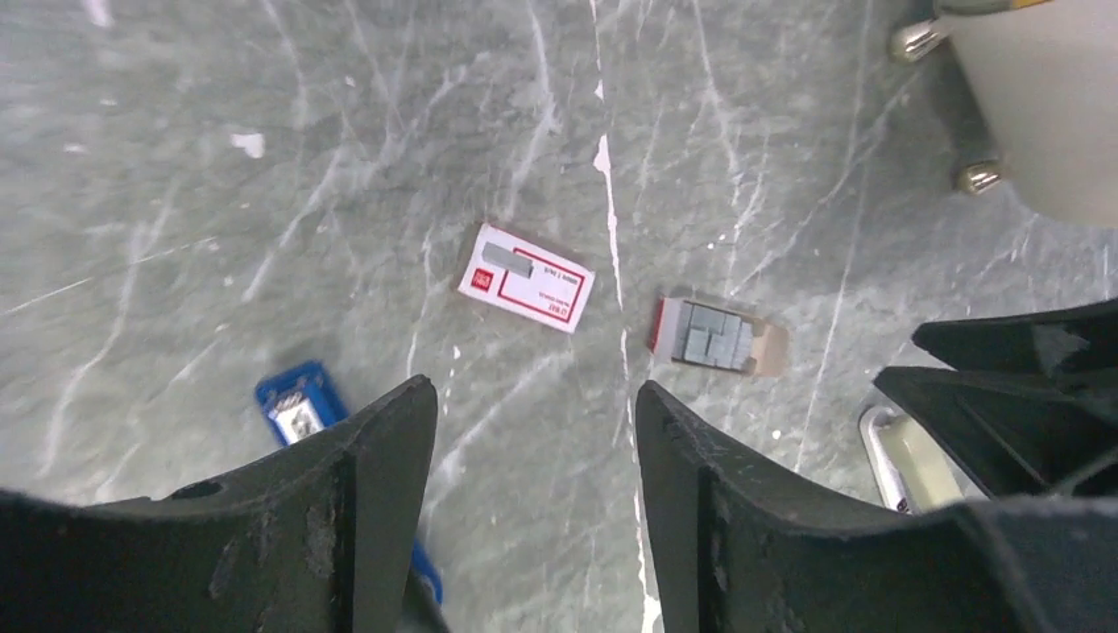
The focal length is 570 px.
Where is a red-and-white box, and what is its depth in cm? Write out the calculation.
Pixel: (525, 280)
Endpoints: (471, 258), (586, 300)
Size in pixels = √((586 − 471)² + (300 − 258)²) = 122 px
Real size ≈ 6.6 cm
Depth = focal length × real size ÷ size in pixels = 570 × 6.6 ÷ 122 = 30.8 cm
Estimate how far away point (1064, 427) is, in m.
0.233
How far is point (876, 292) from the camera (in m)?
0.428
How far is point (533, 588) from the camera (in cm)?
33.3
